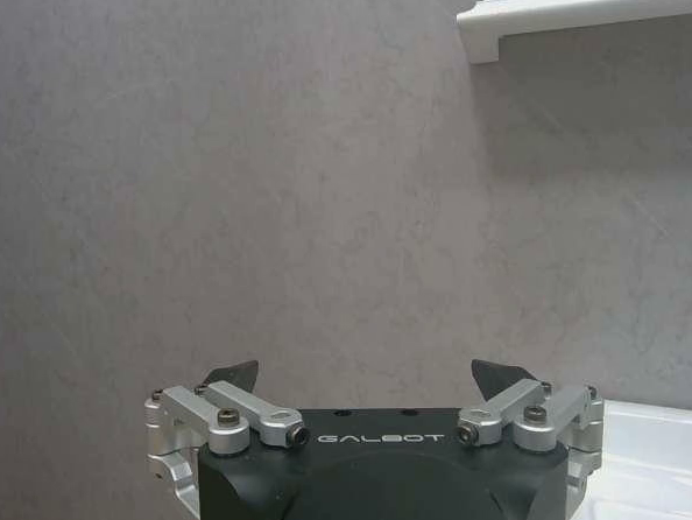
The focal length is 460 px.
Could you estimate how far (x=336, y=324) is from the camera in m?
0.66

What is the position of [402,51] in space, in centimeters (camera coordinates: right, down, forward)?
(7.2, -26.4, 57.5)

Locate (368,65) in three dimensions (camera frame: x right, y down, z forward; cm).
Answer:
(3.0, -25.3, 59.1)

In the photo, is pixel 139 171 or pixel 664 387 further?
pixel 139 171

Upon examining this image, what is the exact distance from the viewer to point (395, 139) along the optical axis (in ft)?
1.95

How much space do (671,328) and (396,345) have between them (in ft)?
1.07

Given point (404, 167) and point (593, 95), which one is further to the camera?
point (404, 167)

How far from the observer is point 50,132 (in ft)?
2.59

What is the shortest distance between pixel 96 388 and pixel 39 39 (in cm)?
62.9

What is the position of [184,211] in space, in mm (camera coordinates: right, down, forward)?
(-255, -77, 717)

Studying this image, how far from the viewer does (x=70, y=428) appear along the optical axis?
89.1cm

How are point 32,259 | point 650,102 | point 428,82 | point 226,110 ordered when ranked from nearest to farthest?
point 650,102, point 428,82, point 226,110, point 32,259

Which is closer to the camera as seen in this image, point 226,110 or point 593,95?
point 593,95

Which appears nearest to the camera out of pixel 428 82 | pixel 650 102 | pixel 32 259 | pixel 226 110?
pixel 650 102

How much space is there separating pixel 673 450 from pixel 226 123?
2.294 ft

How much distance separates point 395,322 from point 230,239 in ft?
0.92

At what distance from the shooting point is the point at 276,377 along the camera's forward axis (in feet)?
2.30

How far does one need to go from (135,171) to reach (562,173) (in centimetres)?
63.6

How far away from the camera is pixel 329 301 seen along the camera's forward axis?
2.147ft

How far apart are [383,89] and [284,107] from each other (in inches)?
5.61

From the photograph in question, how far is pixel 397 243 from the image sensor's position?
2.001 feet

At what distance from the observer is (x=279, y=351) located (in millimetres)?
692

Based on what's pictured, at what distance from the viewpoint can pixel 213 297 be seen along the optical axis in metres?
0.72
